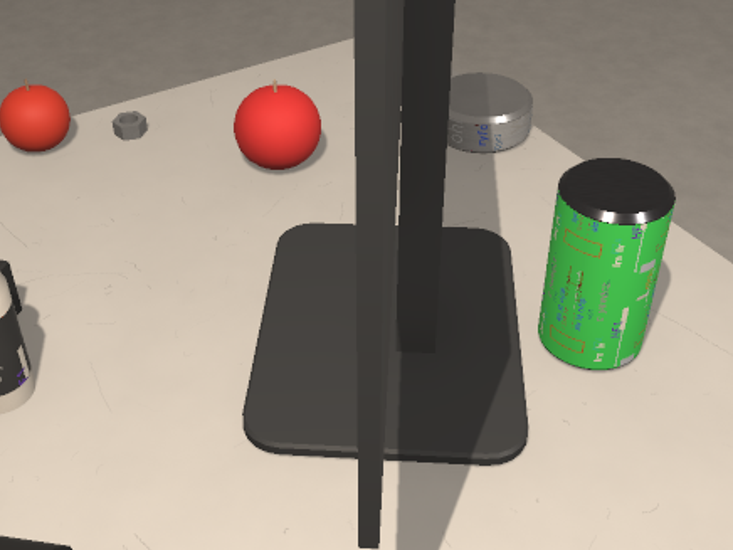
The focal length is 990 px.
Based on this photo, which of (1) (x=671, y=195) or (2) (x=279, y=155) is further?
(2) (x=279, y=155)

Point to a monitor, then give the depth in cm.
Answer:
(313, 264), 70.7 cm

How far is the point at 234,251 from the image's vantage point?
2.412 feet

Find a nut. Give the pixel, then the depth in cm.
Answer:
(130, 125), 85.1 cm

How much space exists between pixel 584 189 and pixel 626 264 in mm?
50

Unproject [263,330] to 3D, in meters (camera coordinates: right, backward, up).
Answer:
(-0.068, -0.653, -0.037)

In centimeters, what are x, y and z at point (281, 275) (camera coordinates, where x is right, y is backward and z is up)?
(-6.0, -69.8, 0.0)

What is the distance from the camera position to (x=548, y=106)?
2555mm

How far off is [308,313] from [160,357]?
0.335 ft

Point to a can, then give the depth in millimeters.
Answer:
(488,113), 820 millimeters

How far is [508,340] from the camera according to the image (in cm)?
64.7

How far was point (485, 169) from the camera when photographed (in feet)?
2.69

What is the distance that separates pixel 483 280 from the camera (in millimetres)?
694

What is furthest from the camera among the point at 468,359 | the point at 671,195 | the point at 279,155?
the point at 279,155

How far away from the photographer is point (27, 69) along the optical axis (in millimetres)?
2737

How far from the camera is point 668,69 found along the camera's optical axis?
2703 millimetres

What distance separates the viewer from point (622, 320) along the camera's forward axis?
0.61 metres

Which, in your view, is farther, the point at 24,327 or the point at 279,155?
the point at 279,155

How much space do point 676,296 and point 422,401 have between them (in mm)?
209

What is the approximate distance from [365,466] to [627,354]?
321mm
